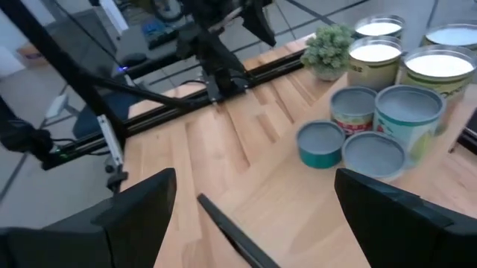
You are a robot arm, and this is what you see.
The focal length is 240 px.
Suppose the image were accidentally flipped left-to-right. On which side of centre would the teal can @ [320, 135] then be, right or left?
[A] right [B] left

B

Going by the picture, should the teal can @ [320, 135] be shifted left or right to make it less off-centre?
[A] right [B] left

B

